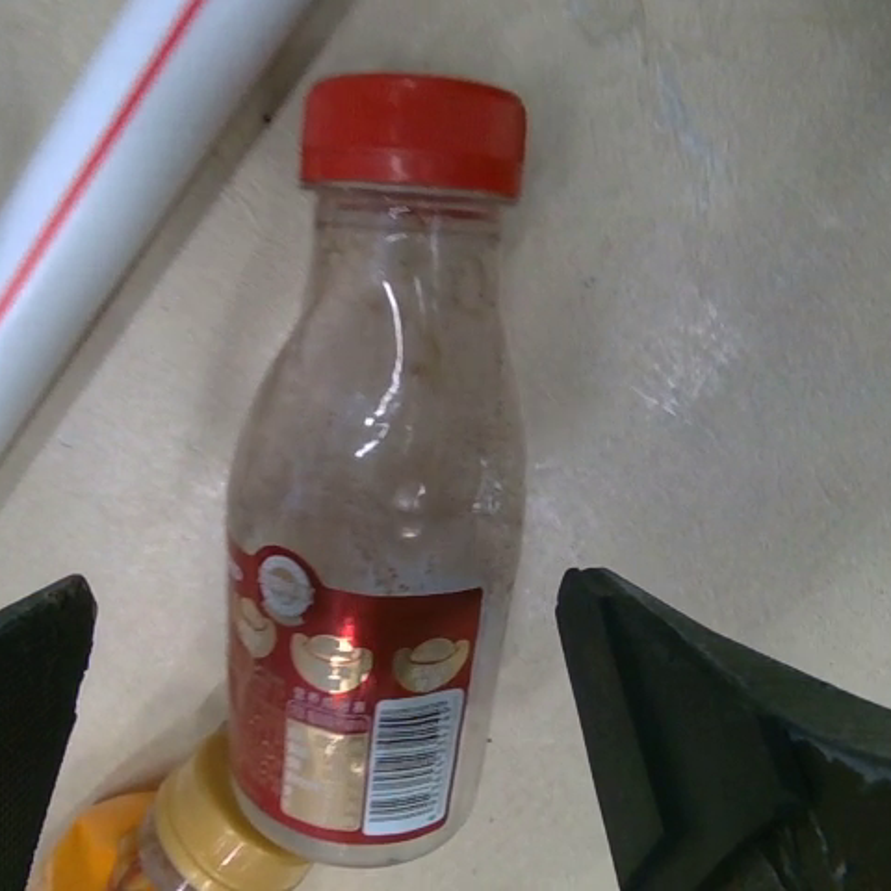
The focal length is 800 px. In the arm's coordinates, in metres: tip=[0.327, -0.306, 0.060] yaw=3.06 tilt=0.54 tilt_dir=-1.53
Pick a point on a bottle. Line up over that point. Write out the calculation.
Bottle: at (377, 464)
Going straight down, the gripper lands at: (340, 581)
Gap right in the image ≈ 0.006 m
Gap up in the image ≈ 0.023 m
Image right, in the arm's axes = (cos(yaw), sin(yaw)) = (cos(3.06), sin(3.06)) = (-0.997, 0.082)
Image up, in the arm's axes = (-sin(yaw), cos(yaw)) = (-0.082, -0.997)
Move = gap right * image right + gap up * image up = 0.006 * (-0.997, 0.082) + 0.023 * (-0.082, -0.997) = (-0.008, -0.022) m
Goal = tip + move = (0.327, -0.306) + (-0.008, -0.022) = (0.319, -0.328) m
Length of the move = sqrt((-0.008)^2 + (-0.022)^2) = 0.023 m
Lined up before moving (within 0.02 m)? 0.023 >= 0.02, so no
